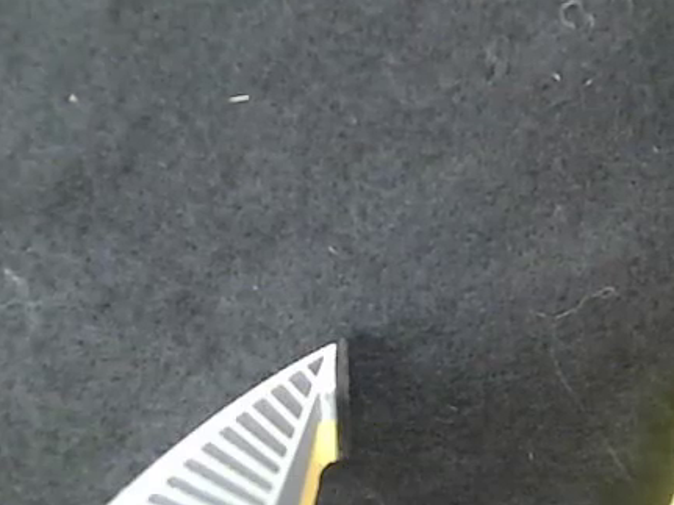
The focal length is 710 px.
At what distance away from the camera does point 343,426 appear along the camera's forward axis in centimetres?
11.4

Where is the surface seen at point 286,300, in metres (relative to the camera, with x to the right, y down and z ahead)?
(-0.009, 0.008, 0.122)

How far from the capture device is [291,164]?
0.12 m

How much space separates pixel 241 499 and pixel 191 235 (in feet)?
0.16

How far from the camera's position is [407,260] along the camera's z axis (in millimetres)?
119

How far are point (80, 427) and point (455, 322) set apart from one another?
0.07 metres

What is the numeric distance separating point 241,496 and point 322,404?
0.02 m

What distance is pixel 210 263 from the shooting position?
0.403 feet

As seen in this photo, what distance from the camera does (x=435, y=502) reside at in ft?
0.41

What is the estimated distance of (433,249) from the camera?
119 mm

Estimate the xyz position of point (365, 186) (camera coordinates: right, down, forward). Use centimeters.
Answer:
(0.5, -1.1, 11.9)

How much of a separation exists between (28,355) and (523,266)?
8.7 centimetres

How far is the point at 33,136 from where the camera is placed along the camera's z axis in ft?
0.40

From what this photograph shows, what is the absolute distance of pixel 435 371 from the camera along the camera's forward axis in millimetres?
121

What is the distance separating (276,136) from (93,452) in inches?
2.54

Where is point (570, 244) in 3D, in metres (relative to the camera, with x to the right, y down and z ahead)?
(0.039, -0.001, 0.117)

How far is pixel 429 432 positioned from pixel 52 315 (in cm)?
6.8

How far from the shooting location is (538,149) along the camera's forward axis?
115mm
